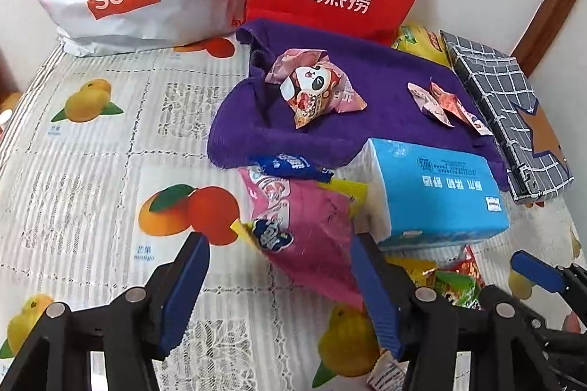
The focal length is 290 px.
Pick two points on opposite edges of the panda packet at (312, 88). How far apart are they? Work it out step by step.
Real size ~ 7.7 cm
Opposite edges: (287, 50), (328, 112)
Size in pixels = sqrt((328 - 287)**2 + (112 - 50)**2) = 74 px
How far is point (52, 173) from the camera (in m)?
0.210
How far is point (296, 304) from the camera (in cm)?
19.8
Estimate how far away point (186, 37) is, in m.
0.338
